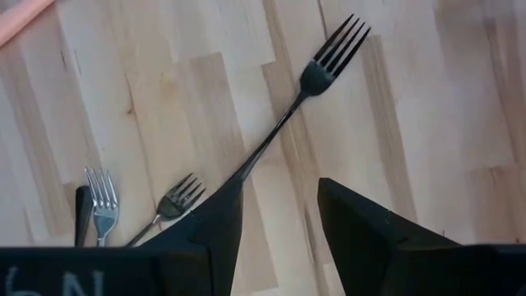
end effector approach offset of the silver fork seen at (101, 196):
4.7 inches
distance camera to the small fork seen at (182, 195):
9.5 inches
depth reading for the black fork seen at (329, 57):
8.6 inches
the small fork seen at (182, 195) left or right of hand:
Left
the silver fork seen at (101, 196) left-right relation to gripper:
Left
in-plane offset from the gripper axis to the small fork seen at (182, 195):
Left: 3.2 inches, down: 2.7 inches
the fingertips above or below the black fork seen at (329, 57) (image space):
Below
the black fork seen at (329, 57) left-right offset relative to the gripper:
Right: 1.7 inches
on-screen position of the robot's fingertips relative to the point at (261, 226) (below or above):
Above
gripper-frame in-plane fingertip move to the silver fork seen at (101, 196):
Left: 6.3 inches, down: 2.9 inches
